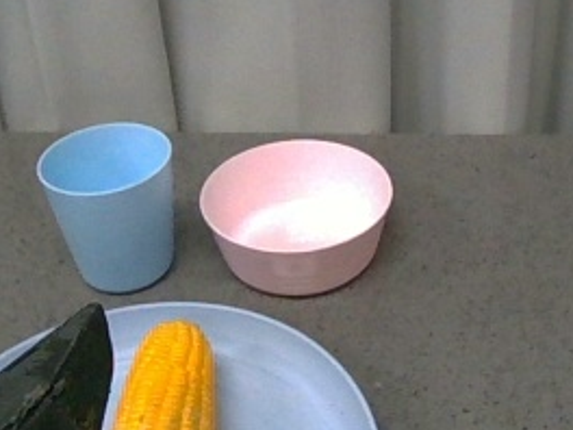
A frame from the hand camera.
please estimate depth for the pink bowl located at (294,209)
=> 23.3in
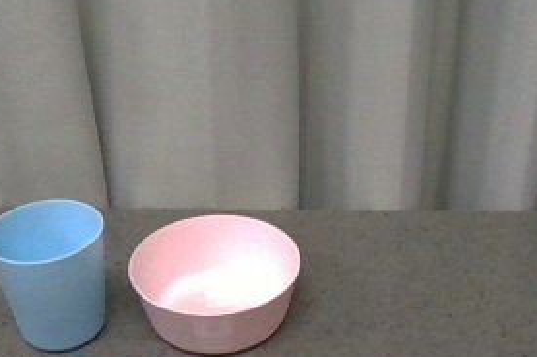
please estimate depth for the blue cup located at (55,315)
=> 20.0in
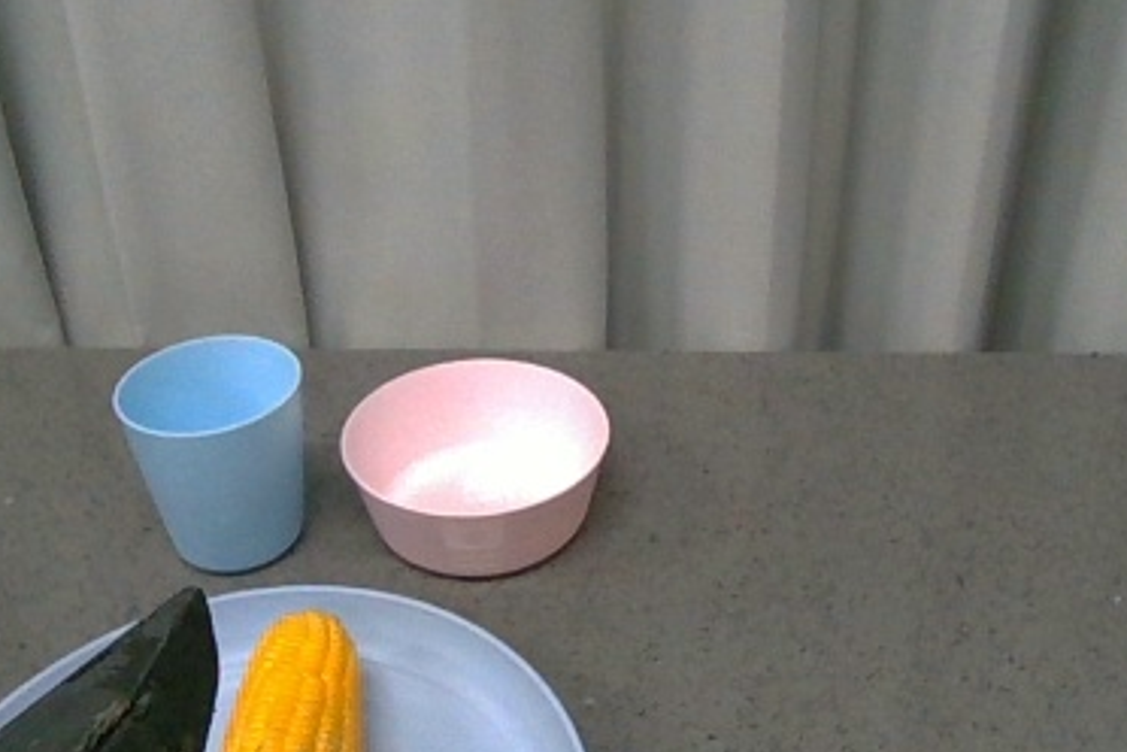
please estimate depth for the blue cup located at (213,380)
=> 21.3in
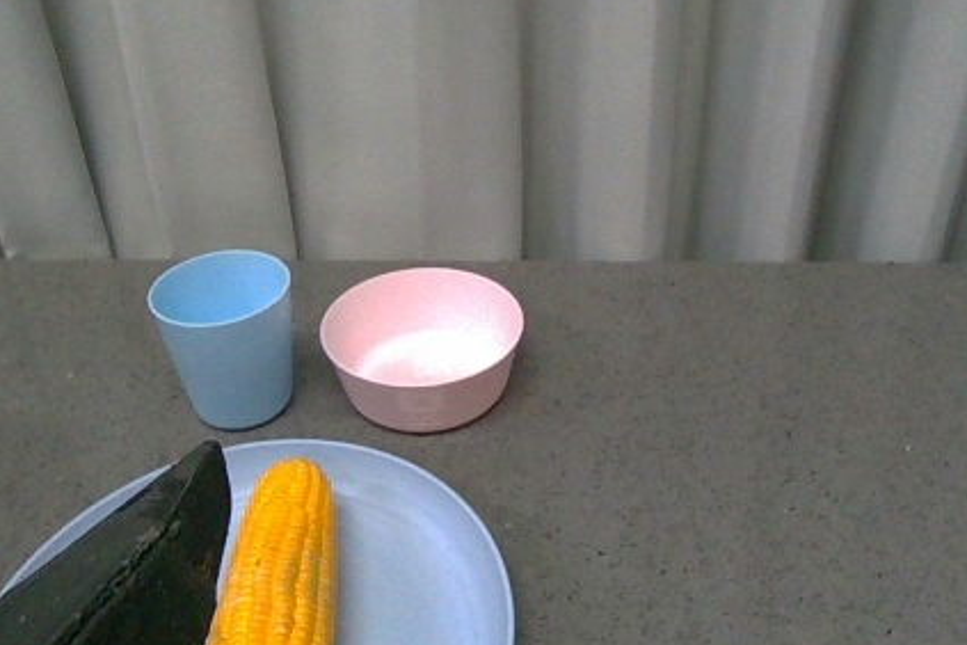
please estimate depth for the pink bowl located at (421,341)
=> 23.2in
